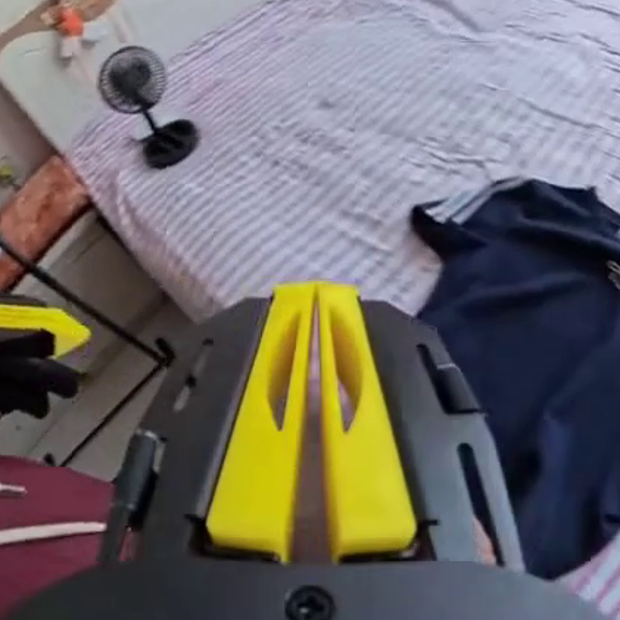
When you look at this picture and think about how far things are from the camera, which would you say is nearer, the surface at (254, 71) or the surface at (448, 273)? Tell me briefly.
That's the surface at (448, 273).

600 mm — is the surface at (30, 56) closer than that to the camera?
no

The surface at (485, 165) is how far from the camera? Tell me briefly.
That's 748 mm.

Give me the range from the camera to the surface at (370, 65). Tell me briefly.
Roughly 1002 mm from the viewpoint.

Let me know the depth of the surface at (46, 64). Tell me briefly.
It's 1024 mm away.

How much is the distance from the surface at (46, 64) to the surface at (55, 30)? Tell me briefly.
My estimate is 114 mm.

